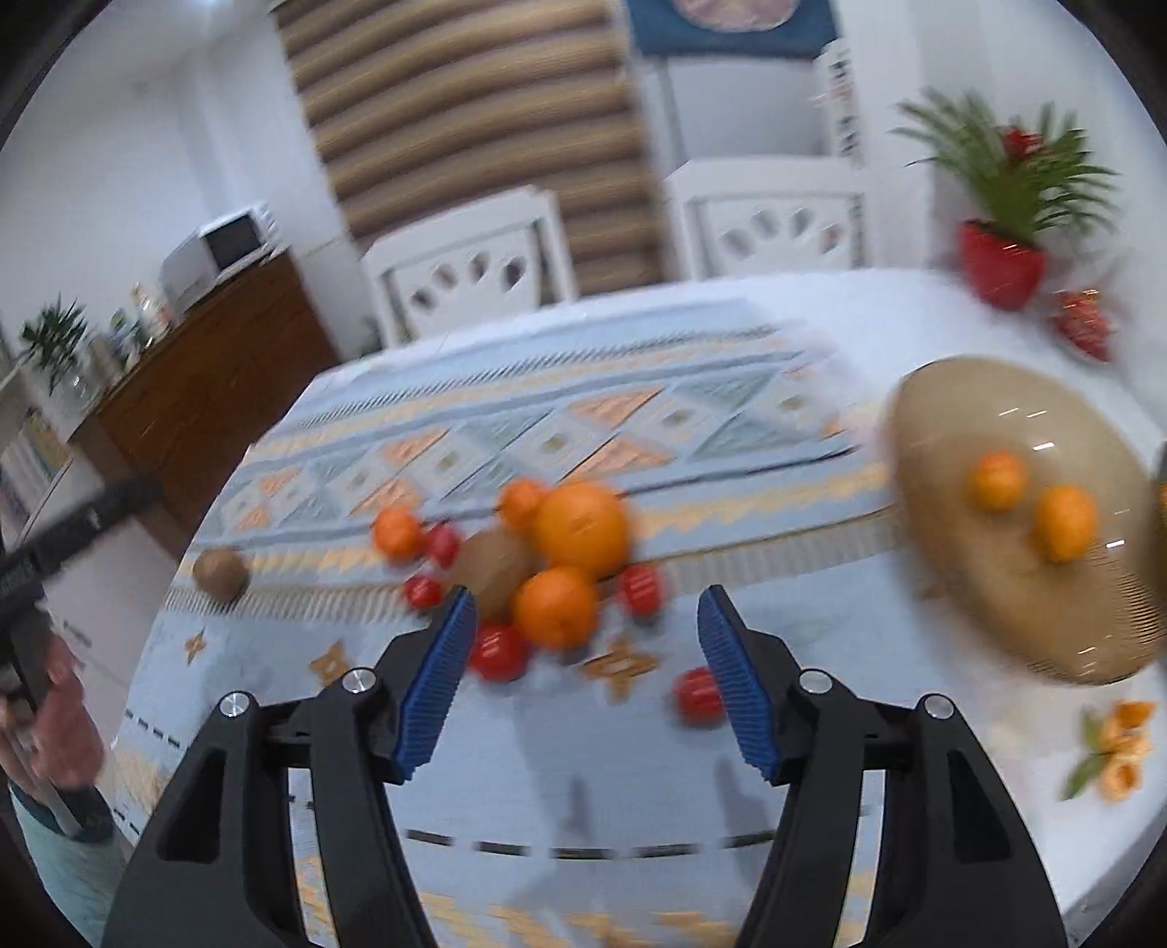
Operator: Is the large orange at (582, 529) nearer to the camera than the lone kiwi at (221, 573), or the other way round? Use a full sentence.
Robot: Looking at the lone kiwi at (221, 573) and the large orange at (582, 529), the camera sits closer to the large orange.
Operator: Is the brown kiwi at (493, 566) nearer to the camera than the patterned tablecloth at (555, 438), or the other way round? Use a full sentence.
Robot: The patterned tablecloth at (555, 438) and the brown kiwi at (493, 566) differ in depth, and the closer of them is the brown kiwi.
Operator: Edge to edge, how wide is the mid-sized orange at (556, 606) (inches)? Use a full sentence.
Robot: The physical width of the mid-sized orange at (556, 606) comes out to 1.8 in.
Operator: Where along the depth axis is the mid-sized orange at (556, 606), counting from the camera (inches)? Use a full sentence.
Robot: The camera sees the mid-sized orange at (556, 606) at a depth of 8.7 in.
